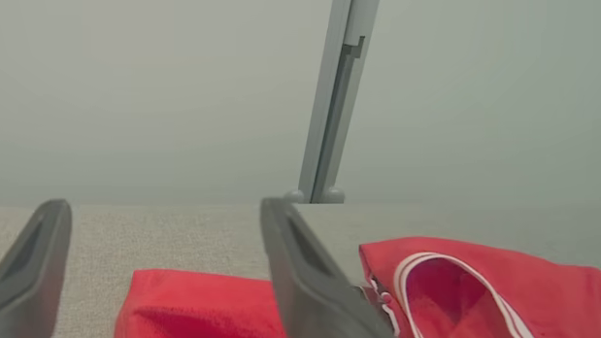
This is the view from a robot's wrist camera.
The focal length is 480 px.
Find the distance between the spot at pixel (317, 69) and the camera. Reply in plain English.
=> The camera sees the spot at pixel (317, 69) at a depth of 31 inches.
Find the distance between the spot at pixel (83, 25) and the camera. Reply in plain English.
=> The camera sees the spot at pixel (83, 25) at a depth of 24 inches.
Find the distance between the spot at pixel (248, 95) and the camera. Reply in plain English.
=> The camera sees the spot at pixel (248, 95) at a depth of 30 inches.
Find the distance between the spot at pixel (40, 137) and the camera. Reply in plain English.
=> The camera sees the spot at pixel (40, 137) at a depth of 26 inches.
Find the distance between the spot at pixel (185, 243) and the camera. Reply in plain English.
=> The camera sees the spot at pixel (185, 243) at a depth of 16 inches.
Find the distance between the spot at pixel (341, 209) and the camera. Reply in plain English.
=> The camera sees the spot at pixel (341, 209) at a depth of 21 inches.
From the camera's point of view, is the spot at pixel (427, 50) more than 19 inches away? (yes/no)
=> Yes
